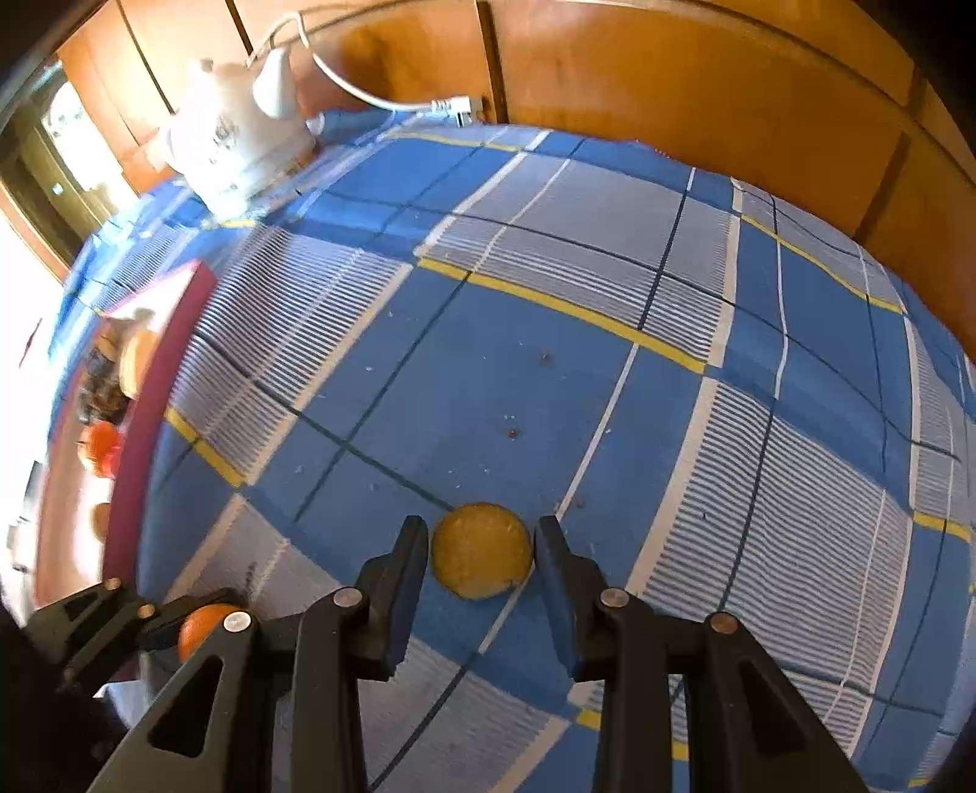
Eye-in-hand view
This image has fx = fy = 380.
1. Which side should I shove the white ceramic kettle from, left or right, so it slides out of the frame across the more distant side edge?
Left.
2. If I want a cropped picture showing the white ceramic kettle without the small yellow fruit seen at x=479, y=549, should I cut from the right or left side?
Right.
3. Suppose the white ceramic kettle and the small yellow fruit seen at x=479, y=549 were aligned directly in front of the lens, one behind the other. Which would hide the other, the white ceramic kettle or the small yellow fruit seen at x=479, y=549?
The small yellow fruit.
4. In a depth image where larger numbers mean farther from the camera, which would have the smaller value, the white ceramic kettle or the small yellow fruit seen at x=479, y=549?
The small yellow fruit.
